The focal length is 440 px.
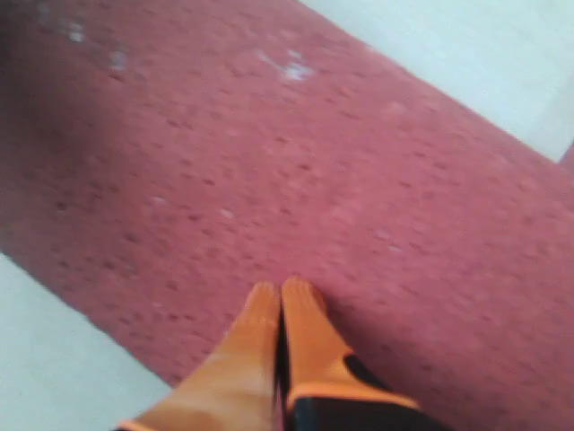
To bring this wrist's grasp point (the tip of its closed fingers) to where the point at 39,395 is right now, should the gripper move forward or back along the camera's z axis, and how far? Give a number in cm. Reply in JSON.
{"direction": "forward", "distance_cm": 2.8}

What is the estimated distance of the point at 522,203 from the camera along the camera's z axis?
0.374 ft

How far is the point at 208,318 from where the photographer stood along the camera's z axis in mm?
131

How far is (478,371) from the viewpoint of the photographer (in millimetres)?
118

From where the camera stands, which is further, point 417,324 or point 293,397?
point 417,324

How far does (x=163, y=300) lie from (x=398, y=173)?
7.8 centimetres

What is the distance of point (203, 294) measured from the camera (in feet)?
0.43

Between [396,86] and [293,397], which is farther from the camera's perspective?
[396,86]

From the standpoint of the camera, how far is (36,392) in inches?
5.85

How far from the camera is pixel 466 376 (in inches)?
4.67

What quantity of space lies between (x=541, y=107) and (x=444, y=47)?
29mm

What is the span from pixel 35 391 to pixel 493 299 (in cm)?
14.7

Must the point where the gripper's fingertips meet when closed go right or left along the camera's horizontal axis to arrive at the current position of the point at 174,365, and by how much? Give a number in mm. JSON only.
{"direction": "left", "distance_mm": 33}

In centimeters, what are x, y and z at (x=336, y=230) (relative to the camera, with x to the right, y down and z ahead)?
(1.4, 1.0, 12.3)

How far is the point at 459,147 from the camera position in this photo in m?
0.12

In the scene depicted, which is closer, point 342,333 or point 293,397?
point 293,397

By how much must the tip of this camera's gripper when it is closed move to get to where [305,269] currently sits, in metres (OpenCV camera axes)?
(0.006, -0.011, 0.005)

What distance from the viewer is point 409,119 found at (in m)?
0.12

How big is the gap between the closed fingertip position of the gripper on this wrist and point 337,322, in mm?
16

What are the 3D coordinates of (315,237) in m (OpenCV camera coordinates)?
(0.008, 0.012, 0.124)

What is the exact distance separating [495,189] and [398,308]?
0.133 ft

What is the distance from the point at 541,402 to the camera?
0.12 meters

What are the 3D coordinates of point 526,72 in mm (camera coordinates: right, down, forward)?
(63, -32, 116)
